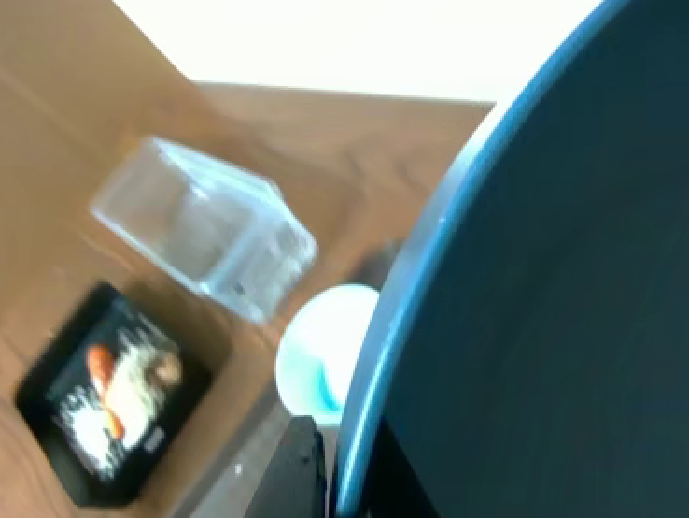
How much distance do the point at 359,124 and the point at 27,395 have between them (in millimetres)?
541

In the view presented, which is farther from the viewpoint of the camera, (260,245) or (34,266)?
(34,266)

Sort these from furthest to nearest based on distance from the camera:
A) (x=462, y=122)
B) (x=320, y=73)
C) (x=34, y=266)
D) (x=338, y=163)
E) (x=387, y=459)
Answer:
(x=34, y=266), (x=320, y=73), (x=338, y=163), (x=462, y=122), (x=387, y=459)

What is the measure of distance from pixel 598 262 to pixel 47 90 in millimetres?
1030

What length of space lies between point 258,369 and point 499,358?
0.52 meters

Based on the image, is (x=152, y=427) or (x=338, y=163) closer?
(x=152, y=427)

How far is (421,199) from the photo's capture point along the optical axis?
2.052ft

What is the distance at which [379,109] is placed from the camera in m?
0.74

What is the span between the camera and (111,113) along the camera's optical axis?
3.425 feet

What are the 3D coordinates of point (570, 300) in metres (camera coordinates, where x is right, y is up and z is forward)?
(0.047, -0.008, 0.126)

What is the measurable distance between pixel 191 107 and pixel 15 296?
0.43 metres

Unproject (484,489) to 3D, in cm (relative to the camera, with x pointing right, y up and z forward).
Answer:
(2.7, -4.5, 12.0)

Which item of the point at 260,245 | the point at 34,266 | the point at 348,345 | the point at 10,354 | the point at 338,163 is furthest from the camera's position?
the point at 34,266

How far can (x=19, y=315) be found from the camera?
0.96 meters

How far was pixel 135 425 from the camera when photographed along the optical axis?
66.2 cm

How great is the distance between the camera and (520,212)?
0.11 meters

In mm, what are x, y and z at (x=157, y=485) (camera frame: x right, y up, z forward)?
(-187, -226, 611)

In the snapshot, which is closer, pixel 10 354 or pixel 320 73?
pixel 320 73

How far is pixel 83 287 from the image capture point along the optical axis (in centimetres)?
89.7

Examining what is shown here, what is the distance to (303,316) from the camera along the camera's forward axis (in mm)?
559

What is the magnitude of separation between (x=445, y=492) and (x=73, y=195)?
1048mm

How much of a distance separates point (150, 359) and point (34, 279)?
42.5 cm

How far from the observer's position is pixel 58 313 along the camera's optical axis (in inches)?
35.34
